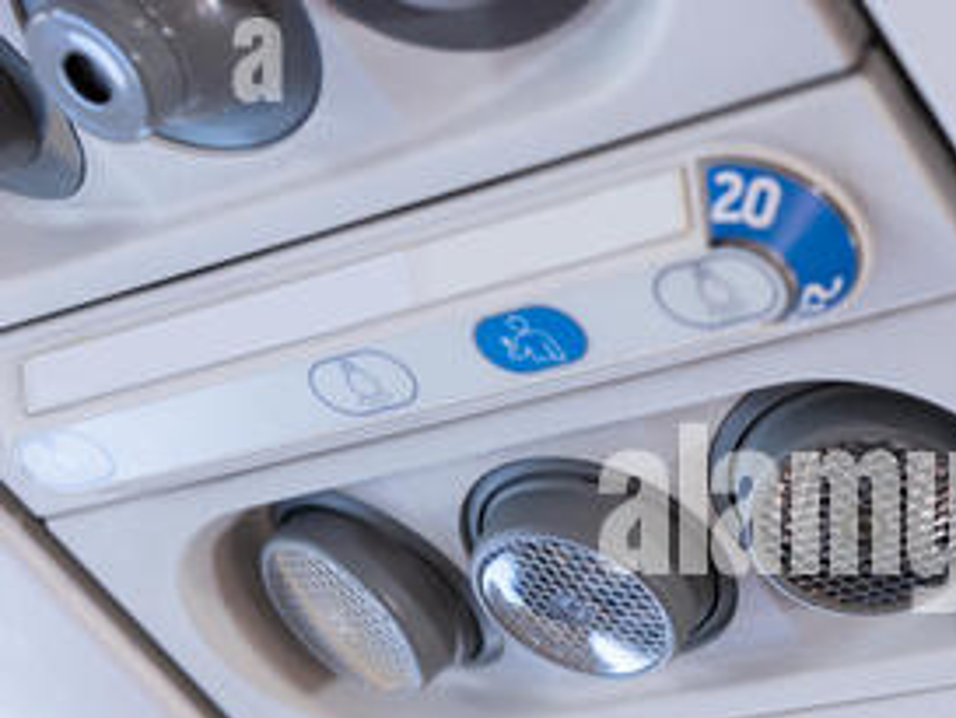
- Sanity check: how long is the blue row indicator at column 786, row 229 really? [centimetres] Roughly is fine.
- 3 centimetres.
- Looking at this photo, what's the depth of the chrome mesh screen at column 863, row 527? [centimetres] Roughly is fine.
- Its depth is about 57 centimetres.
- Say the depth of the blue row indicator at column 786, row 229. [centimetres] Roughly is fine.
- Roughly 51 centimetres from the viewpoint.
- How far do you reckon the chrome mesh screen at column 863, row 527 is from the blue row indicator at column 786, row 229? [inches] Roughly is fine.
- Approximately 3 inches.
